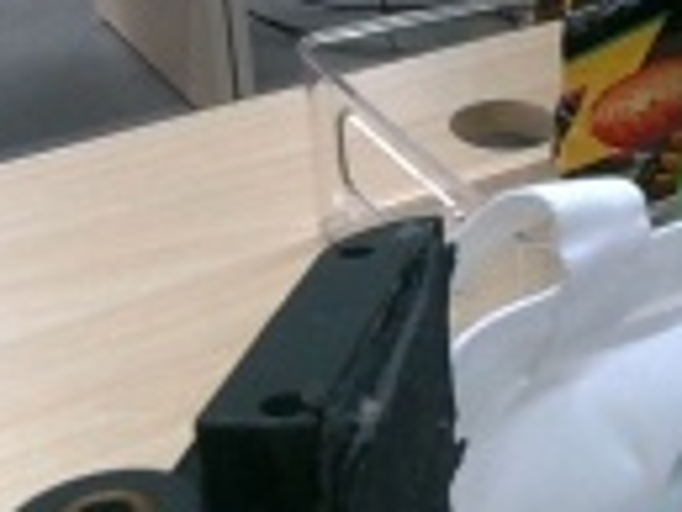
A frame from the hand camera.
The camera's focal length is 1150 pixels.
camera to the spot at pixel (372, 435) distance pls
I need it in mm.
77 millimeters.
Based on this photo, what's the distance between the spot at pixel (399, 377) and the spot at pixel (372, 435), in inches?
0.3 inches.
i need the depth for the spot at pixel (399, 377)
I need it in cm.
8.4 centimeters.
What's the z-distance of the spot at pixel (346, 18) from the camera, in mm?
2126 millimeters.
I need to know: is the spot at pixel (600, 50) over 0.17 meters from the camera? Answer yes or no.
Yes.
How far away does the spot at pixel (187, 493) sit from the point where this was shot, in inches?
2.9 inches.
